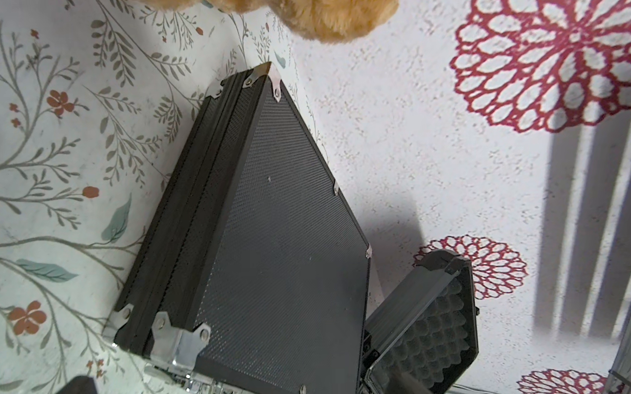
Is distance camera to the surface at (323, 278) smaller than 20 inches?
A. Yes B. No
A
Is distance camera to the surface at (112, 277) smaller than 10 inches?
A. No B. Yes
B
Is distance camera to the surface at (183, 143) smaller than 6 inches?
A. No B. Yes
A
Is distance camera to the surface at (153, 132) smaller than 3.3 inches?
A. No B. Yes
A
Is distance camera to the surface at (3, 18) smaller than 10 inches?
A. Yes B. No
A
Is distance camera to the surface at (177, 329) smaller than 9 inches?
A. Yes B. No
A
